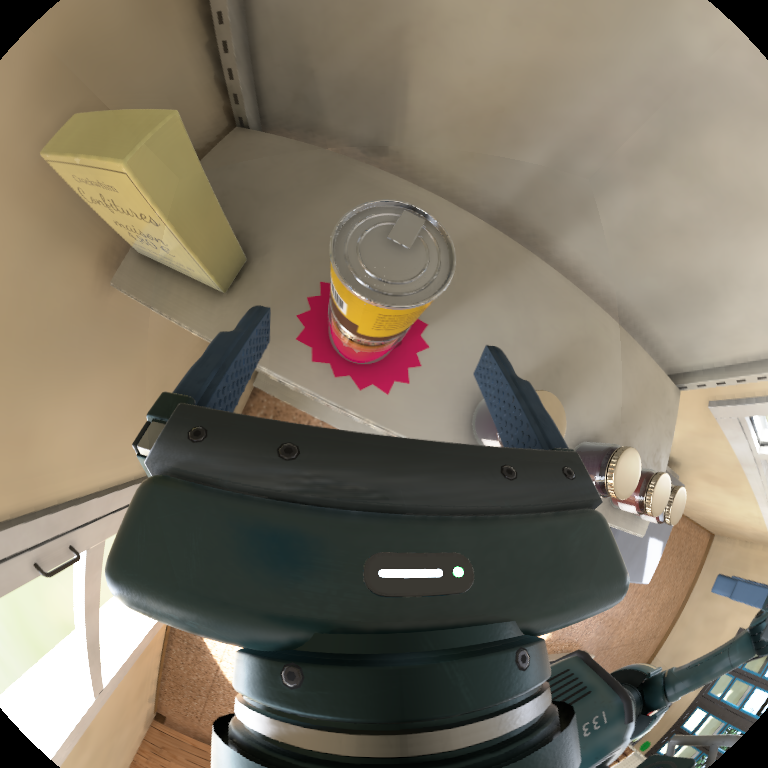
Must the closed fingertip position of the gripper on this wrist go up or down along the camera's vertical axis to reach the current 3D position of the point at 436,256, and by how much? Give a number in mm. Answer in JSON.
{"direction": "up", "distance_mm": 50}

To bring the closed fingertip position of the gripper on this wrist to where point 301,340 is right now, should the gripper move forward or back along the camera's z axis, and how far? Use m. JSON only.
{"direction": "forward", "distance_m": 0.164}

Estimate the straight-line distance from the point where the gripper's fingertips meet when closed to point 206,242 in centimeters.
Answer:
20.2

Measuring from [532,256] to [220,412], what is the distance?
1.480 feet

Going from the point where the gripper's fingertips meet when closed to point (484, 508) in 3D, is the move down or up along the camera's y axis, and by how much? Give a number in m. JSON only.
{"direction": "down", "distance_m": 0.047}

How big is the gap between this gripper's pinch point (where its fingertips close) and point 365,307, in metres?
0.02

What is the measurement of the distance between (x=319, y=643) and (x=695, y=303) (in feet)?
1.86

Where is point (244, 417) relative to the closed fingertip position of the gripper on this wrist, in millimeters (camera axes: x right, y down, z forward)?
(-29, 29, -88)

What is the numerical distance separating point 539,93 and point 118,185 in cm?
37.8

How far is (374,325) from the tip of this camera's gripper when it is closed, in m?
0.03

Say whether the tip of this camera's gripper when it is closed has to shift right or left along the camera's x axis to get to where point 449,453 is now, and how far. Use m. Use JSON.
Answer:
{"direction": "right", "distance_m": 0.018}

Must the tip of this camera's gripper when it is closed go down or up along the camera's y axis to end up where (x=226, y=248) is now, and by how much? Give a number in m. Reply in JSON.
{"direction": "up", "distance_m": 0.116}

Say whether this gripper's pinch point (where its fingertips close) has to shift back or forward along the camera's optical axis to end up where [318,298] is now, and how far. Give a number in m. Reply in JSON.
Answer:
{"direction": "forward", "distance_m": 0.172}

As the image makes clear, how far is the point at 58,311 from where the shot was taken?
22.3cm

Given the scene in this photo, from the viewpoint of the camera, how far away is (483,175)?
0.32m

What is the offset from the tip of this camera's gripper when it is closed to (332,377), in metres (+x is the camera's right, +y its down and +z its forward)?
(-0.052, 0.015, 0.167)

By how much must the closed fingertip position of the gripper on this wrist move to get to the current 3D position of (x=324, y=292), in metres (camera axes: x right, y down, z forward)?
(-0.064, -0.081, 0.173)

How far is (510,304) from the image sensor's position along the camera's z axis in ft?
1.19

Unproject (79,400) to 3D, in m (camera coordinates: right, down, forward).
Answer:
(-0.500, 0.027, 0.317)

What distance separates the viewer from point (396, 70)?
21.0cm
